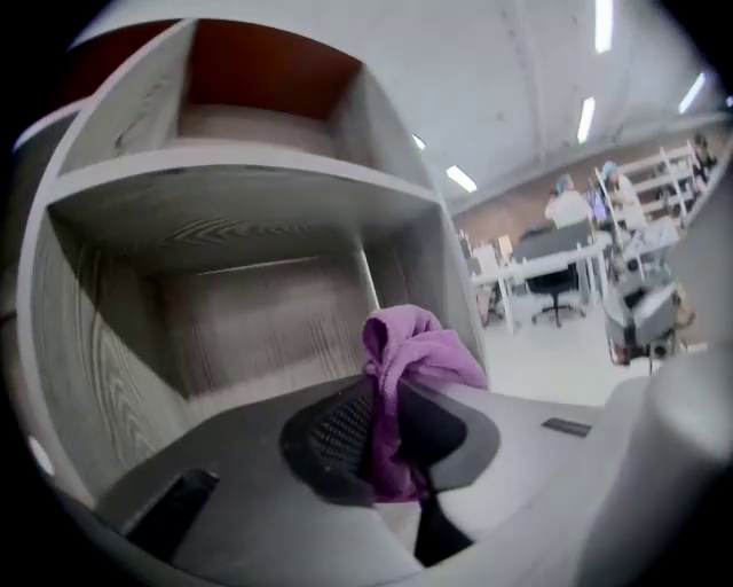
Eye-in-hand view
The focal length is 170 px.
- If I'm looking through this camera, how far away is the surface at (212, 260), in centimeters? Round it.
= 13
